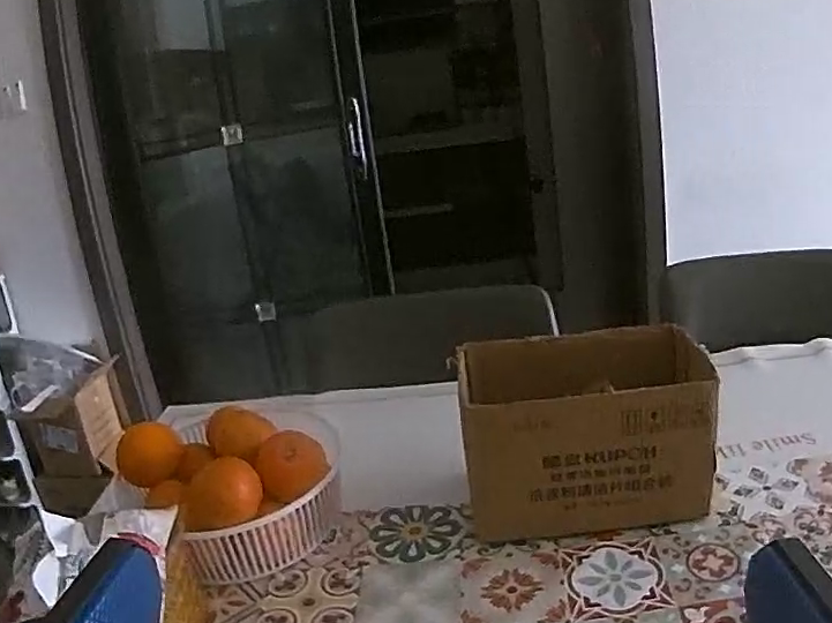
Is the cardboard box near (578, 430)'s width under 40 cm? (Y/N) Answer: Y
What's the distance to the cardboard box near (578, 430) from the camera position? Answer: Maybe 60.6 cm.
